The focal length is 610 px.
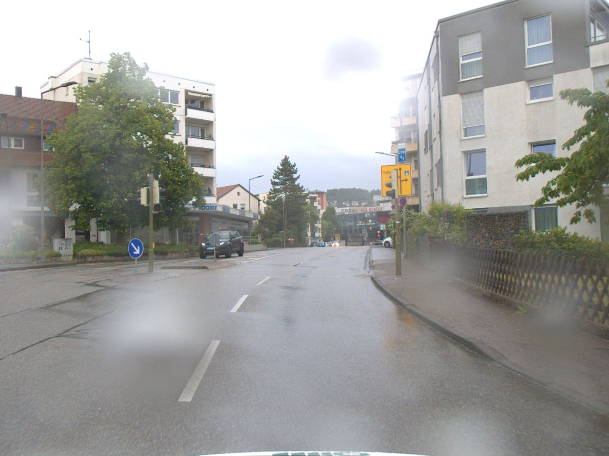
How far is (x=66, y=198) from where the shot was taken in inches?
1585

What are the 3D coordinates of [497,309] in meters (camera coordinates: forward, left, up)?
(10.62, -3.30, -1.34)

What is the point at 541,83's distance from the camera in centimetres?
2968

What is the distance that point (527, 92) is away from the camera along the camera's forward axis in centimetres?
2996

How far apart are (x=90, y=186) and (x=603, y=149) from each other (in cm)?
3678

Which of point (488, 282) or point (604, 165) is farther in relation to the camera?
point (488, 282)

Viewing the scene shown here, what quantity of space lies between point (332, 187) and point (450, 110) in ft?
25.2

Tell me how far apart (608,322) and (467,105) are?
25258 mm

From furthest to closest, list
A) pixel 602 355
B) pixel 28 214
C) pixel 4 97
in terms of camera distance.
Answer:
pixel 4 97
pixel 28 214
pixel 602 355

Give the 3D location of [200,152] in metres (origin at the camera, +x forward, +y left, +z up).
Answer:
(63.87, 10.88, 7.48)

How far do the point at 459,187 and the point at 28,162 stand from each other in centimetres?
3329

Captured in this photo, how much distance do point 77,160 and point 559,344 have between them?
39.3 metres

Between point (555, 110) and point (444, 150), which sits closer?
point (555, 110)

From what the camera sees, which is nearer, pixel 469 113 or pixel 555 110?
pixel 555 110

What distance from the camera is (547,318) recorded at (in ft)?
30.6

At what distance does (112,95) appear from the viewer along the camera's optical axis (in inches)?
1677

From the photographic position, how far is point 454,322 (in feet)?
31.0

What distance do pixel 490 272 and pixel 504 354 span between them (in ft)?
16.9

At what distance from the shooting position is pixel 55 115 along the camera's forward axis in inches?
2071

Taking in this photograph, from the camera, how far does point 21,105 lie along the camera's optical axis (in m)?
51.4

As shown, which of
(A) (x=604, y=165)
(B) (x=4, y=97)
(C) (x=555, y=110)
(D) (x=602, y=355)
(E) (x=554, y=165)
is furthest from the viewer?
(B) (x=4, y=97)

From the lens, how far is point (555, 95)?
2915 cm

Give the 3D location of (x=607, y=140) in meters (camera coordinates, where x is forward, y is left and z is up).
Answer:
(10.49, -5.10, 1.42)
